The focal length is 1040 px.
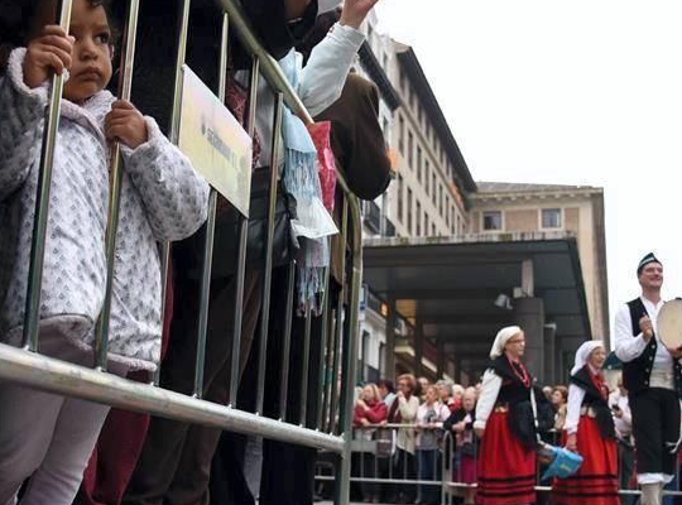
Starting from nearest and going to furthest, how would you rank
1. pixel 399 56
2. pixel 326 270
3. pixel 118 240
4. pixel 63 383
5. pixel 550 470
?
pixel 63 383 < pixel 118 240 < pixel 326 270 < pixel 550 470 < pixel 399 56

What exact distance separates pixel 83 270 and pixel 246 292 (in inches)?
44.8

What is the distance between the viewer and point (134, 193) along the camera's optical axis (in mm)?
2196

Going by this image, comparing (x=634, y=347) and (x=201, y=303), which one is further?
(x=634, y=347)

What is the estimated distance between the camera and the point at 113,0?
2352mm

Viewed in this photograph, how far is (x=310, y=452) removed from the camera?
3.67m

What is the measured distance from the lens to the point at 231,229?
2.90 metres

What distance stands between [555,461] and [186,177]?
9.51 metres

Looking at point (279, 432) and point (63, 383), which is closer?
point (63, 383)

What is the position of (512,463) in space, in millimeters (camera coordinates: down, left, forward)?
(2255, -1825, 11078)

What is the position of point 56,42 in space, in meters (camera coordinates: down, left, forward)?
(-0.36, 0.48, 1.80)

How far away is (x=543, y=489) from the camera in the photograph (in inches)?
528

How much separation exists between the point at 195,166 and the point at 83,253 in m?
0.43

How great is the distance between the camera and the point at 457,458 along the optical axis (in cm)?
1507

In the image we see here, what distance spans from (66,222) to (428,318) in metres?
32.3

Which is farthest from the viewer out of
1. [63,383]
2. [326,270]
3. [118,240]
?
[326,270]

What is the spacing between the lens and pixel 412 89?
51.8 meters

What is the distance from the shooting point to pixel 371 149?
3.95m

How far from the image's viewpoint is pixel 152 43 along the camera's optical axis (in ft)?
8.09

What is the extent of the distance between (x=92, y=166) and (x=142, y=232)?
0.21 meters

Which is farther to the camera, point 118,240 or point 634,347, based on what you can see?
point 634,347

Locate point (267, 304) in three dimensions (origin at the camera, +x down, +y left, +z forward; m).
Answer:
(0.15, 0.21, 2.96)

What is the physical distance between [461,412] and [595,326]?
65580 millimetres
